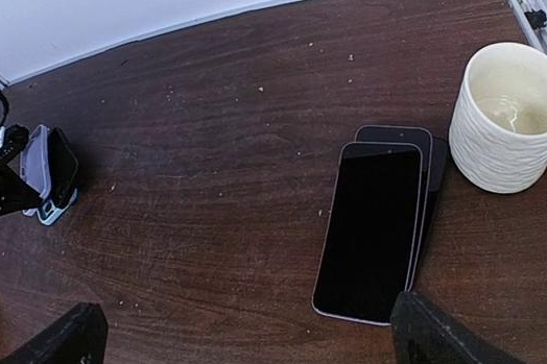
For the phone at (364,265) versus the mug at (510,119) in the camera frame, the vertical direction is down.
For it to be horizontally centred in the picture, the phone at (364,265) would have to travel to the left.
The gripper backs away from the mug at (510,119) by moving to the left.
